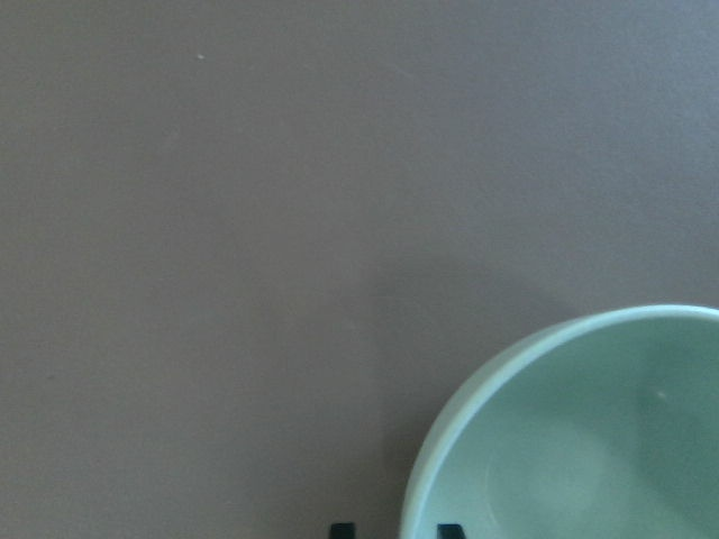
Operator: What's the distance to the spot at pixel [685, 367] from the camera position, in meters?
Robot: 0.179 meters
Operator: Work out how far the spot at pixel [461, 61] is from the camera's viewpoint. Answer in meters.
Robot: 0.180 meters
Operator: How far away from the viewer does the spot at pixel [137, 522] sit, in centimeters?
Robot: 17.3 centimeters
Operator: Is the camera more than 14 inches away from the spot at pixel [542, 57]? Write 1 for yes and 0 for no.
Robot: 0
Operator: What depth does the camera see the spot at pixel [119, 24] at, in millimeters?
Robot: 168 millimeters
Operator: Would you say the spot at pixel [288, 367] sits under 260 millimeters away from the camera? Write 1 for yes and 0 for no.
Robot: 1
